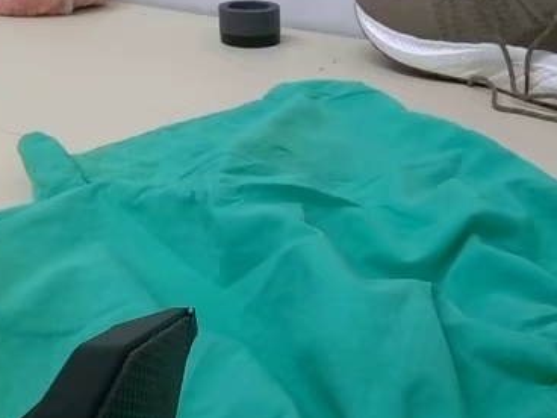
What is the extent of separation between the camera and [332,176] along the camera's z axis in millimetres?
334

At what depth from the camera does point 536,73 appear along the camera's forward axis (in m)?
0.459

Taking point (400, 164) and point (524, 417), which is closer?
point (524, 417)

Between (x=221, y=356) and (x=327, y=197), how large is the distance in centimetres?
12.6

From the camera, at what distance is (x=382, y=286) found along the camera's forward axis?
0.723 feet

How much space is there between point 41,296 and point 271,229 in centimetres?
9.5

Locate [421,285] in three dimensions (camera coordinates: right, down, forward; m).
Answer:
(0.056, 0.030, 0.226)

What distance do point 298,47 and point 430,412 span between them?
50.1 cm

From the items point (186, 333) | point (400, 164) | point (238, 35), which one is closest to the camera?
point (186, 333)

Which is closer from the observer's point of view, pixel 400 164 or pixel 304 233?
pixel 304 233

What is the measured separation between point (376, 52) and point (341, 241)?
1.241ft

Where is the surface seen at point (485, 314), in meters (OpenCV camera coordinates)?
(0.083, 0.042, 0.229)

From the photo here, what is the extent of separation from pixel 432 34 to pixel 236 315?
373mm

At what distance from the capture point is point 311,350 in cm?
19.8

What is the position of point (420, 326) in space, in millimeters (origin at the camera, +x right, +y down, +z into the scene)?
(49, 40, 199)

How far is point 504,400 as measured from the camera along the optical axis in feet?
0.600

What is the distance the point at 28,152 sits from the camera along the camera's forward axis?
34.7 cm

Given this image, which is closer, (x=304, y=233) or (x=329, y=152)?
(x=304, y=233)

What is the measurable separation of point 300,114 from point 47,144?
15.4 cm

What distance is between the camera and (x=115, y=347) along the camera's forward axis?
0.078 metres

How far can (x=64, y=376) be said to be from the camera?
73 millimetres

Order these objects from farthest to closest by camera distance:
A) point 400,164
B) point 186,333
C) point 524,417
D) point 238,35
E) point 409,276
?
point 238,35 > point 400,164 > point 409,276 > point 524,417 > point 186,333

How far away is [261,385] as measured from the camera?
174 millimetres
